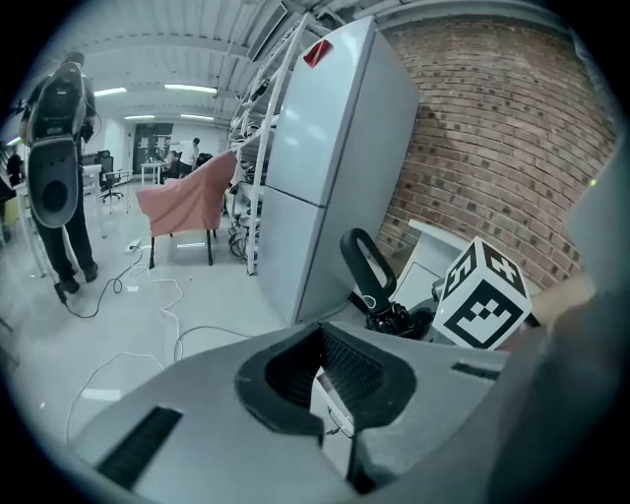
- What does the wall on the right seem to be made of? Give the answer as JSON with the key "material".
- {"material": "brick"}
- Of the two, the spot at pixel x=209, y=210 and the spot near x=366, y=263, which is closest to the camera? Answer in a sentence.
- That would be the spot near x=366, y=263.
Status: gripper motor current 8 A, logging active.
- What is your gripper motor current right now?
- Your status message gives the gripper motor current as 8 A.
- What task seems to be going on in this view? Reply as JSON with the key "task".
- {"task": "unclear; a gripper with a marker cube nearby is in a workshop or lab, perhaps for testing or data collection"}
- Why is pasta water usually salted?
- To season the pasta as it cooks
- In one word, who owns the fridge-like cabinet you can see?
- Unknown
